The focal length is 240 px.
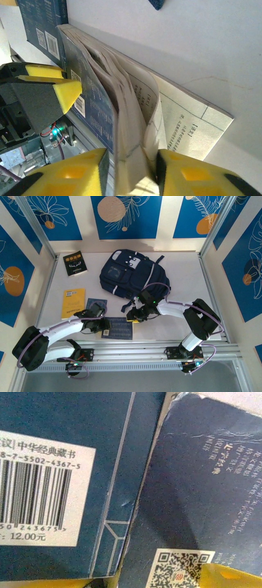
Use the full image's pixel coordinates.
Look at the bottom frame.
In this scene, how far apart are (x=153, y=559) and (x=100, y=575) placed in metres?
0.019

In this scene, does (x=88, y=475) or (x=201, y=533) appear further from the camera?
(x=201, y=533)

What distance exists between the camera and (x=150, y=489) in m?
0.070

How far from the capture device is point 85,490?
6.3cm

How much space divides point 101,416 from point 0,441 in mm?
23

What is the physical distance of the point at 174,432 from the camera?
0.213 ft

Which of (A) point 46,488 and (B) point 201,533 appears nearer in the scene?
(A) point 46,488

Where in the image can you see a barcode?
(18,491)

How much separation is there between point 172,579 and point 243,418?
61mm

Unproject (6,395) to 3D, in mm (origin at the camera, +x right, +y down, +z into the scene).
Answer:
(-26, -20, 50)

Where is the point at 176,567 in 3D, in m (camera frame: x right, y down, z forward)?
(0.017, 0.028, 0.086)

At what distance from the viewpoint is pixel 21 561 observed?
0.066 meters

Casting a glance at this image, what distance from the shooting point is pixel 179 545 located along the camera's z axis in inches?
3.23

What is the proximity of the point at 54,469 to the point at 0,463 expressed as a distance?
0.012 metres

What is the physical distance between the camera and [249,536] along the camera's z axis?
0.089m

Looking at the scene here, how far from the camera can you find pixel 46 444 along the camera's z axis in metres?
0.056

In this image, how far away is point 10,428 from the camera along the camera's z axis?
5.3 centimetres

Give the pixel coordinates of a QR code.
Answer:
[178,576]
